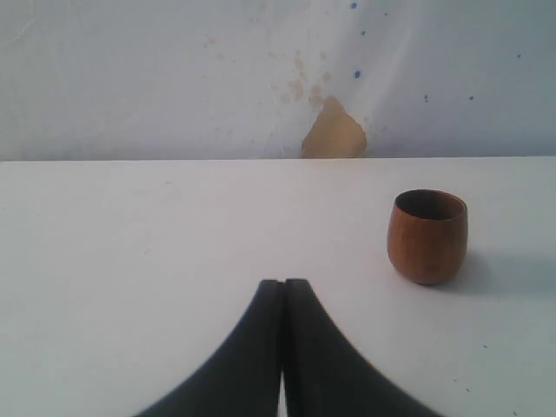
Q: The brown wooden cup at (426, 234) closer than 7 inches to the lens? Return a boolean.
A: False
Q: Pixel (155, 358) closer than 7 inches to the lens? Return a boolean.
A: False
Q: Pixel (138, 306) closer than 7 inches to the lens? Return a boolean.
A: False
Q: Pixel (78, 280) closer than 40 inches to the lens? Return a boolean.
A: True
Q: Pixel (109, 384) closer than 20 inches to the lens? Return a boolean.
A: True
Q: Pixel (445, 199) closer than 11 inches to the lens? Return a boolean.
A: False
